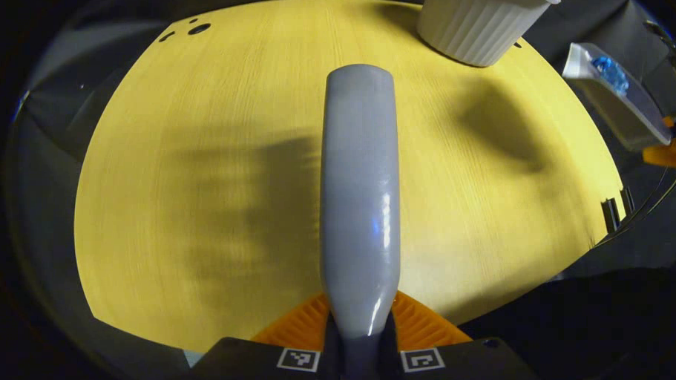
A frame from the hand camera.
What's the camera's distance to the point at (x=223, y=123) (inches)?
around 9.6 in
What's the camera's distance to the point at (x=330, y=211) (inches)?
around 4.3 in
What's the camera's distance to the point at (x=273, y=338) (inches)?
around 3.4 in
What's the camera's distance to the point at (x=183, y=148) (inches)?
around 9.1 in
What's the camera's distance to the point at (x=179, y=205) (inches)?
around 8.2 in
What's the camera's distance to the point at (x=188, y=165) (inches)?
around 8.8 in
